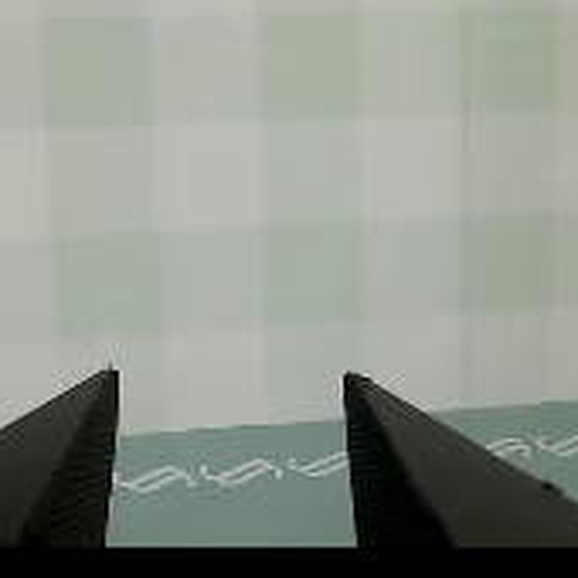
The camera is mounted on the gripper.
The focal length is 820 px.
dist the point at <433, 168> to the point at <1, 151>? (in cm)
About 16.3 centimetres.

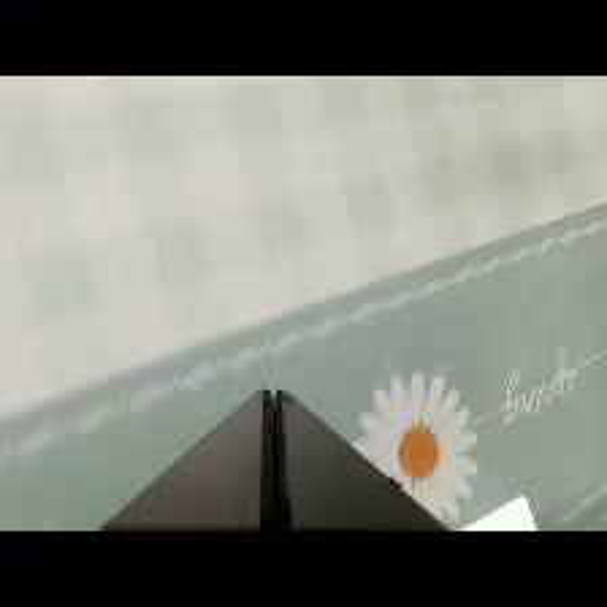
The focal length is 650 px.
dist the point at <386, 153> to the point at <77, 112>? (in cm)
About 23.4 centimetres.

